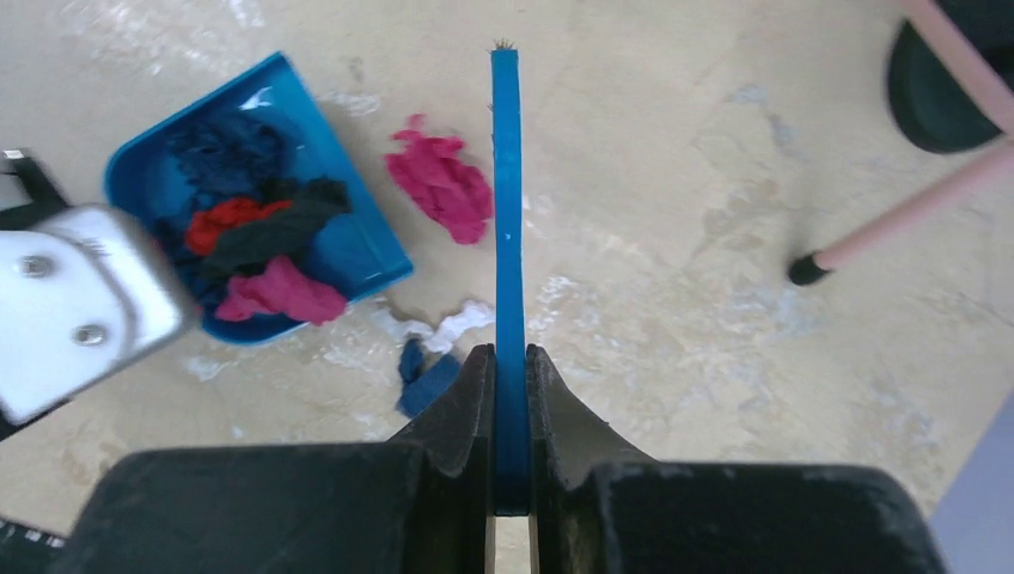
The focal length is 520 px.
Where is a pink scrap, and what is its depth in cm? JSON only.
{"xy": [445, 184], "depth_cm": 29.2}
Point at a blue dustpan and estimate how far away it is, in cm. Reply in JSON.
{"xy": [356, 260], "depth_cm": 30.6}
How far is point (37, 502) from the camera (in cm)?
32.2
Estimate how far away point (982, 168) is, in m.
0.237
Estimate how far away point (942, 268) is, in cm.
38.0
